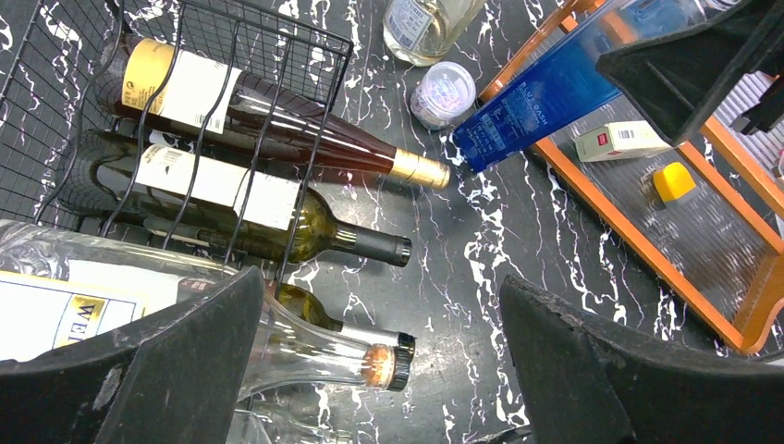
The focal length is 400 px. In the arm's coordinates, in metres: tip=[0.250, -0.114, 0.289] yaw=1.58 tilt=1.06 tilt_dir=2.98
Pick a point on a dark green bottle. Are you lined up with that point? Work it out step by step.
Dark green bottle: at (96, 184)
Spot straight below the gripper: (305, 284)
Offset right in the picture ~ -0.173 m
Offset up in the picture ~ 0.076 m
Picture right, in the arm's axes = (cos(yaw), sin(yaw)) = (cos(1.58), sin(1.58)) = (-0.009, 1.000)
Picture up, in the arm's axes = (-sin(yaw), cos(yaw)) = (-1.000, -0.009)
Move = offset right * picture right + offset up * picture up = -0.173 * (-0.009, 1.000) + 0.076 * (-1.000, -0.009) = (-0.074, -0.174) m
New position = tip + move = (0.250, -0.114) + (-0.074, -0.174) = (0.176, -0.288) m
Length of the move = sqrt((-0.074)**2 + (-0.174)**2) = 0.189 m
Lined up (within 0.02 m)? 0.189 >= 0.02, so no
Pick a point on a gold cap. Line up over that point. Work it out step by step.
Gold cap: at (415, 168)
Spot straight below the gripper: (305, 284)
Offset right in the picture ~ 0.099 m
Offset up in the picture ~ 0.114 m
Picture right, in the arm's axes = (cos(yaw), sin(yaw)) = (cos(1.58), sin(1.58)) = (-0.009, 1.000)
Picture up, in the arm's axes = (-sin(yaw), cos(yaw)) = (-1.000, -0.009)
Move = offset right * picture right + offset up * picture up = 0.099 * (-0.009, 1.000) + 0.114 * (-1.000, -0.009) = (-0.115, 0.098) m
New position = tip + move = (0.250, -0.114) + (-0.115, 0.098) = (0.135, -0.016) m
Length of the move = sqrt((-0.115)**2 + 0.098**2) = 0.151 m
Already lined up (within 0.02 m)? 0.151 >= 0.02, so no
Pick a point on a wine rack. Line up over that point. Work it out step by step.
Wine rack: at (61, 43)
Spot straight below the gripper: (305, 284)
Offset right in the picture ~ -0.241 m
Offset up in the picture ~ 0.226 m
Picture right, in the arm's axes = (cos(yaw), sin(yaw)) = (cos(1.58), sin(1.58)) = (-0.009, 1.000)
Picture up, in the arm's axes = (-sin(yaw), cos(yaw)) = (-1.000, -0.009)
Move = offset right * picture right + offset up * picture up = -0.241 * (-0.009, 1.000) + 0.226 * (-1.000, -0.009) = (-0.224, -0.243) m
New position = tip + move = (0.250, -0.114) + (-0.224, -0.243) = (0.026, -0.357) m
Length of the move = sqrt((-0.224)**2 + (-0.243)**2) = 0.330 m
Already lined up (within 0.02 m)? 0.330 >= 0.02, so no
